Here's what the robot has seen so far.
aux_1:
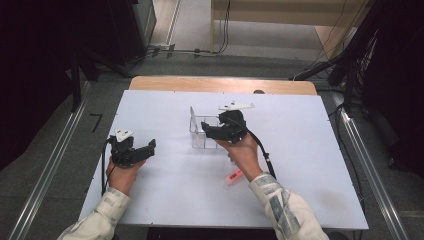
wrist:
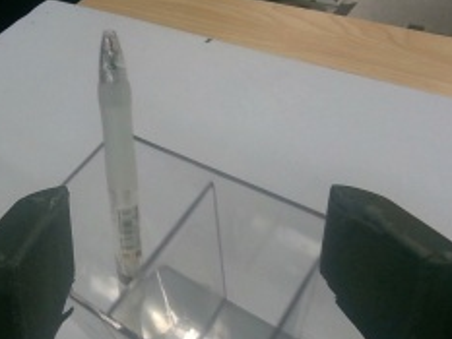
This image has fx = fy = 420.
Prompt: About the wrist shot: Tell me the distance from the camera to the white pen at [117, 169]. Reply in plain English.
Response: 6.0 in.

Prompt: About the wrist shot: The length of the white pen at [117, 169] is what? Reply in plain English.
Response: My estimate is 3.8 in.

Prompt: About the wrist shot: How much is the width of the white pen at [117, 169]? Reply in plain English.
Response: Around 0.5 in, I'd say.

